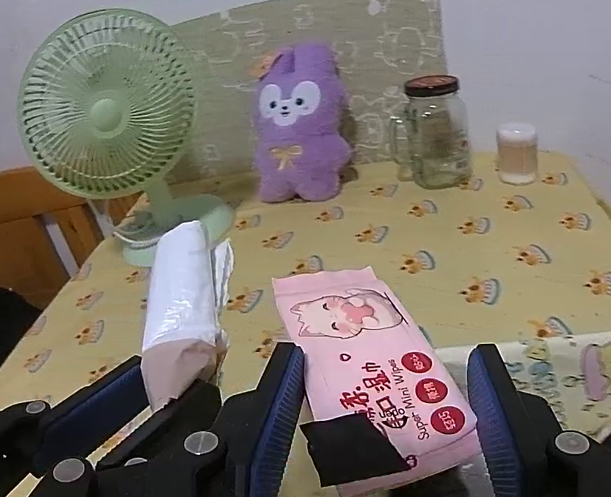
[request] How distant is the surface at [56, 323] from the purple plush @ [300, 134]? Answer in mm. Use a full sentence.
[reply] The distance separating the purple plush @ [300, 134] and the surface at [56, 323] is roughly 401 millimeters.
[request] Say the depth of the surface at [258, 461]. Answer in mm. Use a full sentence.
[reply] Seen from the camera, the surface at [258, 461] lies at a depth of 79 millimeters.
[request] What's the distance between the surface at [243, 252] and the surface at [258, 461]? Answer in mm. Use a full sentence.
[reply] Going straight from the surface at [243, 252] to the surface at [258, 461] covers 477 millimeters.
[request] Compute the depth of the purple plush @ [300, 134] in camera coordinates. Answer in mm. Use a full sentence.
[reply] The depth of the purple plush @ [300, 134] is 594 millimeters.
[request] what is distance between the surface at [148, 180] and the surface at [111, 387]
Answer in mm. Use a full sentence.
[reply] The actual distance between the surface at [148, 180] and the surface at [111, 387] is close to 422 millimeters.
